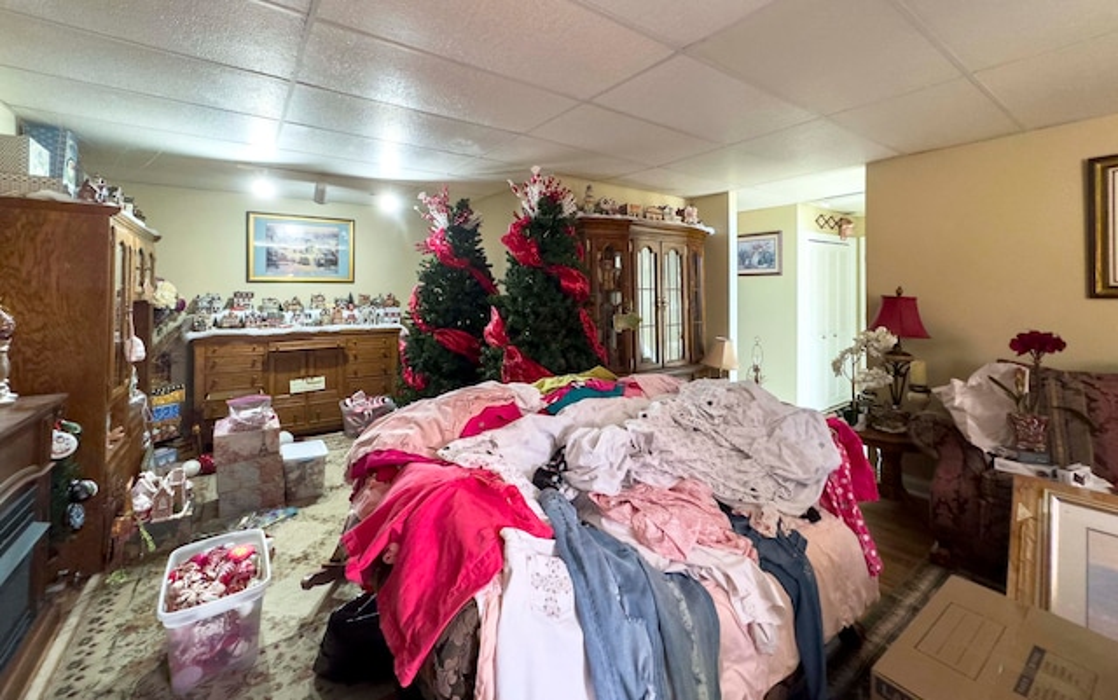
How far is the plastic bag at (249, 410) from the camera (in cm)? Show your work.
Opposite edges: (225, 418), (278, 419)
Actual size ≈ 35.0 cm
Size in pixels = √((278 - 225)² + (419 - 418)²) = 53 px
Focal length ≈ 460 px
Distance from the camera = focal length · actual size / size in pixels = 460 · 35.0 / 53 = 303.8 cm
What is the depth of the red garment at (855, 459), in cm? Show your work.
Opposite edges: (839, 417), (871, 502)
Actual size ≈ 36.1 cm
Size in pixels = √((871 - 839)² + (502 - 417)²) = 91 px
Distance from the camera = focal length · actual size / size in pixels = 460 · 36.1 / 91 = 182.5 cm
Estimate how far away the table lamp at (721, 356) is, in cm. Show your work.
Opposite edges: (720, 335), (720, 376)
Actual size ≈ 33.7 cm
Size in pixels = 376 - 335 = 41 px
Distance from the camera = focal length · actual size / size in pixels = 460 · 33.7 / 41 = 378.1 cm
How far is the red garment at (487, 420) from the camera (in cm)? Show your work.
Opposite edges: (460, 434), (522, 414)
Actual size ≈ 25.0 cm
Size in pixels = √((522 - 460)² + (434 - 414)²) = 65 px
Distance from the camera = focal length · actual size / size in pixels = 460 · 25.0 / 65 = 176.9 cm
